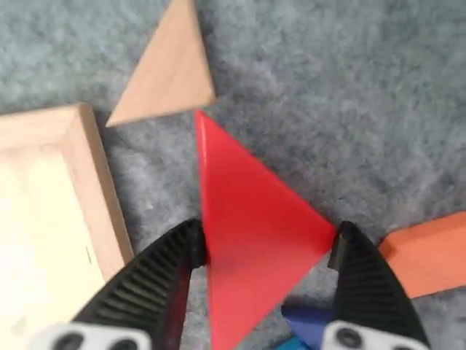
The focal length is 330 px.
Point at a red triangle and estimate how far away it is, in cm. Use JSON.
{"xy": [266, 237], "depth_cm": 10.7}
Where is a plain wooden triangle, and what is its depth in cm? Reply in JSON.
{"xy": [170, 82], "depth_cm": 9.5}
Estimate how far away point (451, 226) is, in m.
0.110
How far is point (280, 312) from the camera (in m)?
0.133
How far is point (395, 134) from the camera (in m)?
0.106
